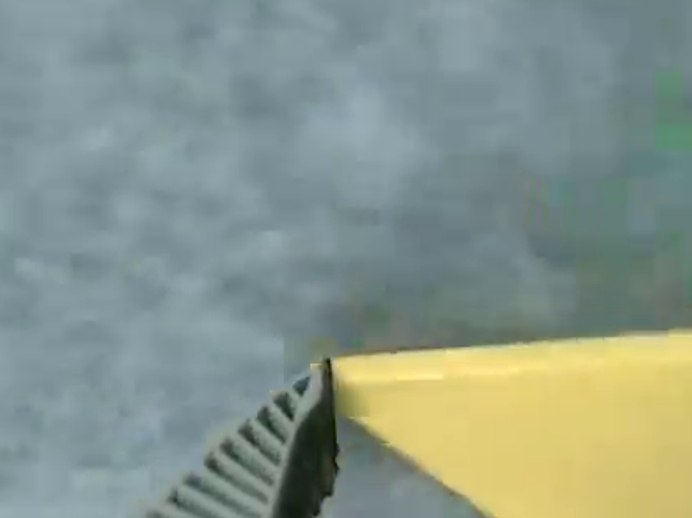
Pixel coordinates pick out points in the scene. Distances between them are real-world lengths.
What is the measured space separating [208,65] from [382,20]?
0.086ft

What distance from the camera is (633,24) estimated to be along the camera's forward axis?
113 mm

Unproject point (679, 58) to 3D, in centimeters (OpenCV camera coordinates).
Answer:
(5.2, -3.1, 11.4)

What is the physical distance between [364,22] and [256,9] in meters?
0.016

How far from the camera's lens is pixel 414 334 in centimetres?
12.3

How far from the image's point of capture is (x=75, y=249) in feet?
0.388

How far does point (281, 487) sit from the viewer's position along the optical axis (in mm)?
96

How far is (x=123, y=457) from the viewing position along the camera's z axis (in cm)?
12.6

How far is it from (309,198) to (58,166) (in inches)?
1.44

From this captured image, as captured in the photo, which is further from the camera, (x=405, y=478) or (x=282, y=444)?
(x=405, y=478)

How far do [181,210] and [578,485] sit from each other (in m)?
0.077

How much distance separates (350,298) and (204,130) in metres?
0.034

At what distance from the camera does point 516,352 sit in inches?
4.63

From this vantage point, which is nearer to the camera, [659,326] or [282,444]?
[282,444]

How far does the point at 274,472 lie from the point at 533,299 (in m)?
0.051

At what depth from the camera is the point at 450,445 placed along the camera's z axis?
0.118 metres

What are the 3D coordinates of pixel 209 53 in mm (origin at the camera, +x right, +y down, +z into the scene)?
(-20, -30, 112)

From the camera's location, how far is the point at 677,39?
11.3cm

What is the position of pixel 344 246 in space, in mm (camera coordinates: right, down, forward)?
(0, -2, 119)

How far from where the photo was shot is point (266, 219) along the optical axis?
0.387ft
